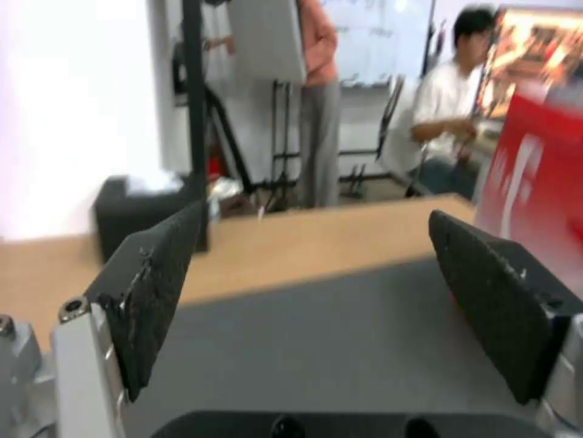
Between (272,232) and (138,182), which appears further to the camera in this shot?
(272,232)

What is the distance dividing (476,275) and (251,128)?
2991 millimetres

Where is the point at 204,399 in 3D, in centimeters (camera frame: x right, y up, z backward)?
(-11.3, -17.7, -38.3)

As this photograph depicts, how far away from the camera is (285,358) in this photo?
444mm

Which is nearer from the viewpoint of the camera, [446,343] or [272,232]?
[446,343]

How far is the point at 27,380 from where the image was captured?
0.07 m

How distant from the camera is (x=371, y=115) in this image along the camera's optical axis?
3332 mm

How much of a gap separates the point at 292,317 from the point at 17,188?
56.2 cm

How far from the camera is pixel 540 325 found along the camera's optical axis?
7.3cm

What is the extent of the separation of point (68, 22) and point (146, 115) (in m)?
0.17

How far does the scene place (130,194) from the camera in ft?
1.84

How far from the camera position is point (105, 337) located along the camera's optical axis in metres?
0.07

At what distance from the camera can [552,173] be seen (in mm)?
336

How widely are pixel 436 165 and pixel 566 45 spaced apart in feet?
2.92

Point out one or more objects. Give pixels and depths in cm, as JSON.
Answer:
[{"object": "bag", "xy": [535, 170], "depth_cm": 36.0}]

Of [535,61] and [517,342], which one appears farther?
[535,61]

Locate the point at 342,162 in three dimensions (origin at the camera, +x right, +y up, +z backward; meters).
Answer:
(0.577, 0.488, -3.336)

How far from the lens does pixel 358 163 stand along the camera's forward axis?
338.4 cm
